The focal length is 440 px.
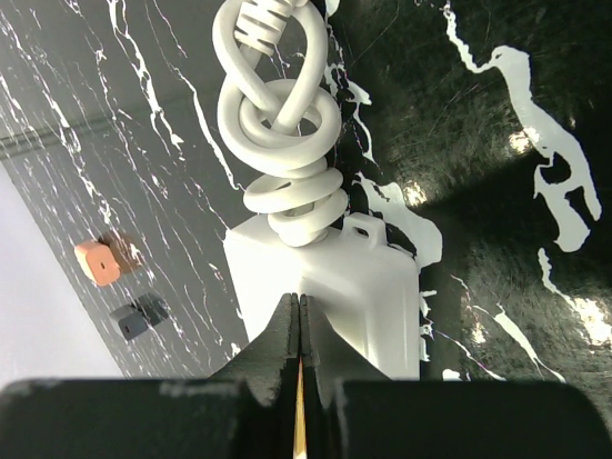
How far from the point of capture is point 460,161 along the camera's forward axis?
12.0cm

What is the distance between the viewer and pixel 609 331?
10.8 centimetres

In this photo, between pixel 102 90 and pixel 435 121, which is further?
pixel 102 90

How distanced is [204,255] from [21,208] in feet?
2.446

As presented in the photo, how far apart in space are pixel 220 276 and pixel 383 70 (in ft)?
0.608

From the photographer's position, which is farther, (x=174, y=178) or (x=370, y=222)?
(x=174, y=178)

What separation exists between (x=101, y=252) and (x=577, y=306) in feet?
1.487

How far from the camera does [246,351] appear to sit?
0.093m

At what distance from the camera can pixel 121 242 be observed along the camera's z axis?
0.420 meters

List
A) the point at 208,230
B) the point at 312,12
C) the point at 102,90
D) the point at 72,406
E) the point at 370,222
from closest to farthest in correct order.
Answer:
the point at 72,406
the point at 312,12
the point at 370,222
the point at 208,230
the point at 102,90

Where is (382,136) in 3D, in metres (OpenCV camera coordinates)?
(0.024, -0.029, 0.136)

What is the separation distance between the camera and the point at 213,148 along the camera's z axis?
21.5cm

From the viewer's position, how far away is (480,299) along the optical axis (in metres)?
0.134

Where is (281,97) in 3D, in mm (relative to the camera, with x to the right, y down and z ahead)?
(-8, -40, 135)

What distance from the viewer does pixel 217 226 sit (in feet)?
0.816

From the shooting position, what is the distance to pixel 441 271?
0.141m

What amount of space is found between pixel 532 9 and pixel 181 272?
28.6cm
